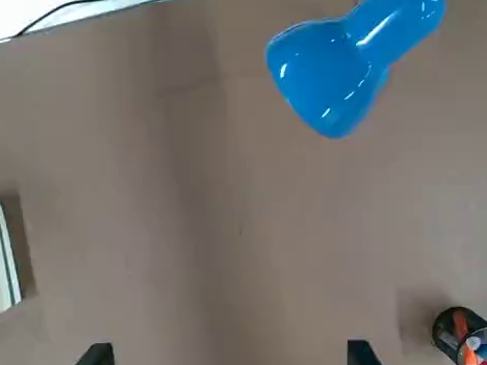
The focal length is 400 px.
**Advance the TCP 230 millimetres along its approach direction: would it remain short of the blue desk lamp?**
Nope

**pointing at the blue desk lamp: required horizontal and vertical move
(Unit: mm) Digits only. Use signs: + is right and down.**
[65, -144]

